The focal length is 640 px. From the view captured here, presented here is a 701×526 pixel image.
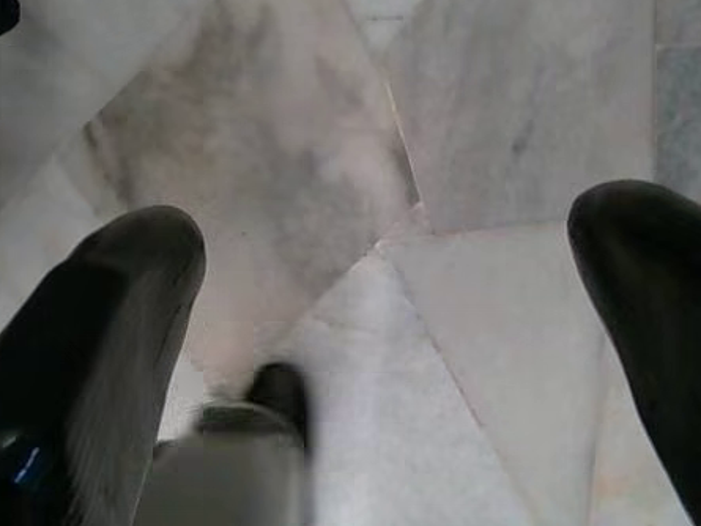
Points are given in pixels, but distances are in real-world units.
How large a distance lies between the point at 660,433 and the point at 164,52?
2.120 feet

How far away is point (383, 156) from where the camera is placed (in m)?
0.646

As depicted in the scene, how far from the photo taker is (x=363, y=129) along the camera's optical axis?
2.118 ft

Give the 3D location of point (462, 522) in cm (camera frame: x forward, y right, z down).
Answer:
(65.1, 11.0, 25.6)

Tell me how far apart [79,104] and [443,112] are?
0.375m

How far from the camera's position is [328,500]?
648 mm

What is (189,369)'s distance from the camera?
0.644 meters

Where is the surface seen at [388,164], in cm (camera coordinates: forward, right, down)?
(64.7, 3.7, -10.0)

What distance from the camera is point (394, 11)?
0.645 metres

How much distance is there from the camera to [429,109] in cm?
64.7

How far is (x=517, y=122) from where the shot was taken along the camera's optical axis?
0.650 m

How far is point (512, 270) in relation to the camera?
650mm

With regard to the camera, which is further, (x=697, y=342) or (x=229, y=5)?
(x=229, y=5)

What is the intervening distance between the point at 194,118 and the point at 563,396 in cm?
46.2

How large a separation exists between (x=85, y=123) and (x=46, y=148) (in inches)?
1.94

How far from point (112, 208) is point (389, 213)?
0.932 ft

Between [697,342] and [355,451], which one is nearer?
[697,342]

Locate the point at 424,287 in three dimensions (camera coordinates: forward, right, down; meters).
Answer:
(0.648, 0.073, 0.024)

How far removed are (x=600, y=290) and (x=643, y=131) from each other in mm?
629

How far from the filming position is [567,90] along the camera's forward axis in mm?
652
